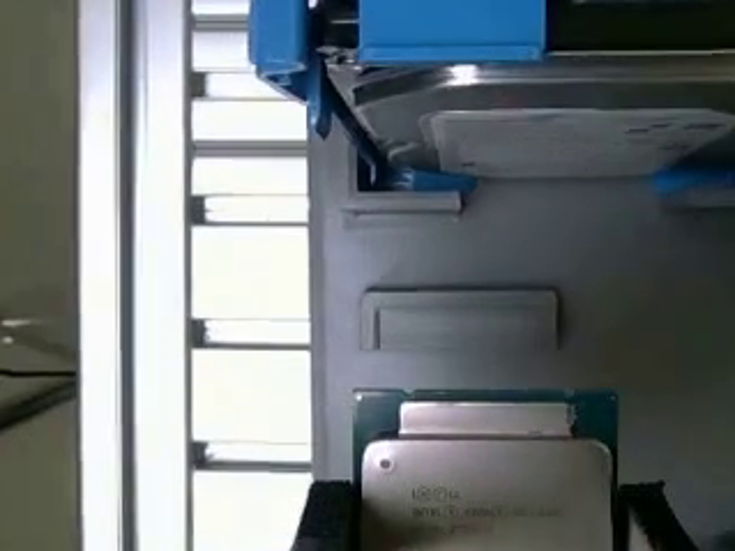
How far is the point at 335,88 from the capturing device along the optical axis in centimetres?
15.1

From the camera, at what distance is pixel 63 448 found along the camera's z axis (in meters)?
1.18

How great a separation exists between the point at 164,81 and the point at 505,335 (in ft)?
0.43

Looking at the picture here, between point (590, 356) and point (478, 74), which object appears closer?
point (478, 74)

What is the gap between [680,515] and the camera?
27.1 cm

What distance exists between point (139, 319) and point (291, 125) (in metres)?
0.08

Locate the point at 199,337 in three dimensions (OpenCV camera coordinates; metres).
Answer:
(-0.053, 0.020, 0.292)

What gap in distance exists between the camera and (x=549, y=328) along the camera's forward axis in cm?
26.1

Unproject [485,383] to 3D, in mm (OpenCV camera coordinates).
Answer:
(34, 31, 263)

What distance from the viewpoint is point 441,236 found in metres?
0.27

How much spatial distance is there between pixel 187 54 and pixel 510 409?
0.18m

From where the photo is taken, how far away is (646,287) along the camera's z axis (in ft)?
0.88

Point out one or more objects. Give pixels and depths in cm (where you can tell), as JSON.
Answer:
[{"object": "grey parts fixture", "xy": [461, 316], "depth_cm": 26.4}, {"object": "cpu", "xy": [487, 529], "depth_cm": 14.2}, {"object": "hard drive", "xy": [590, 132]}]

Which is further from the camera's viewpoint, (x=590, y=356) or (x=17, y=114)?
(x=17, y=114)

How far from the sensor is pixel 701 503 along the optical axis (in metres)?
0.27

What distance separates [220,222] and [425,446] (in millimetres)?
162

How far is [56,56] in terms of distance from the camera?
1.16 m

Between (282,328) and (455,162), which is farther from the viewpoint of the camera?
(282,328)
